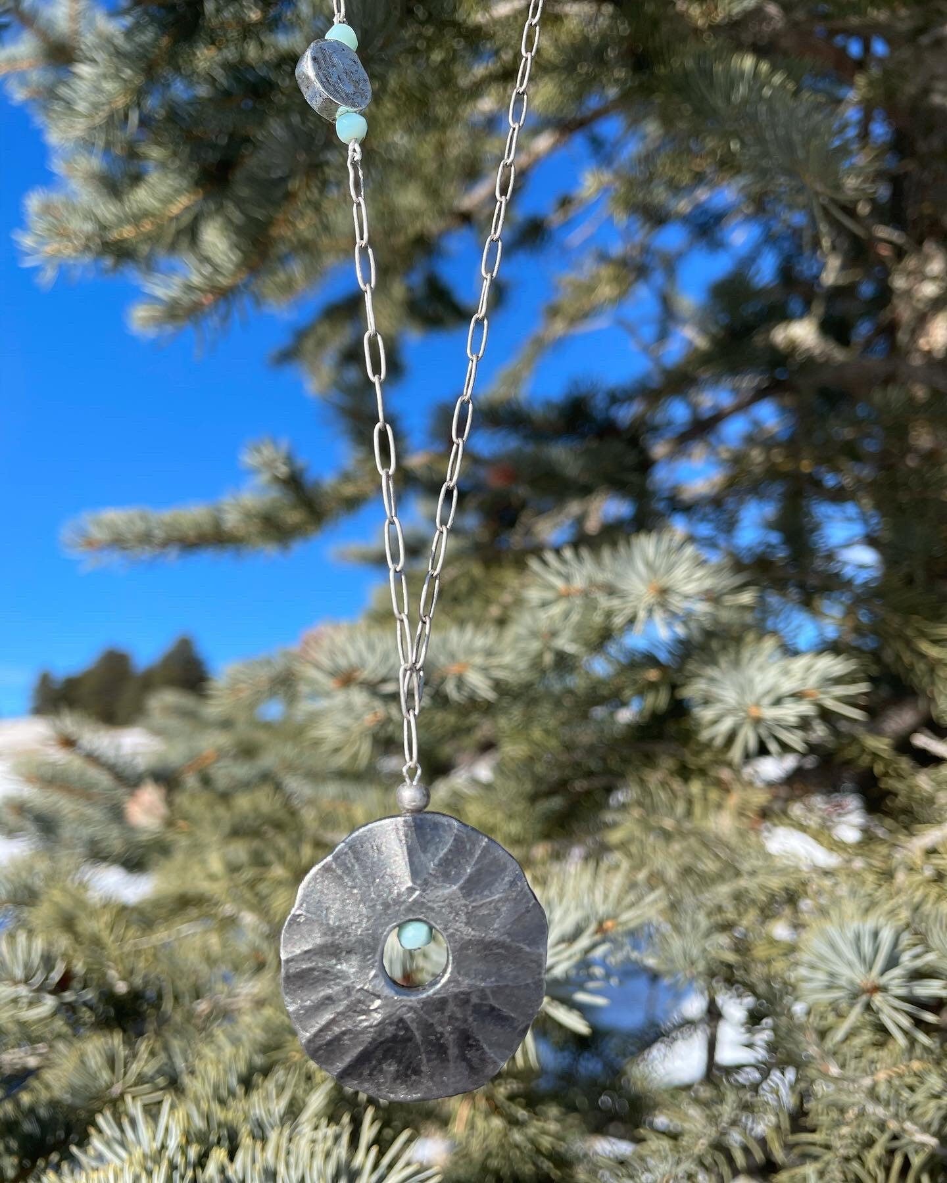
- width of the gray flat stone bead located at x=333, y=79: 1.0 cm.
- the hammered silver disc located at x=433, y=1011_width: 3.8 cm.
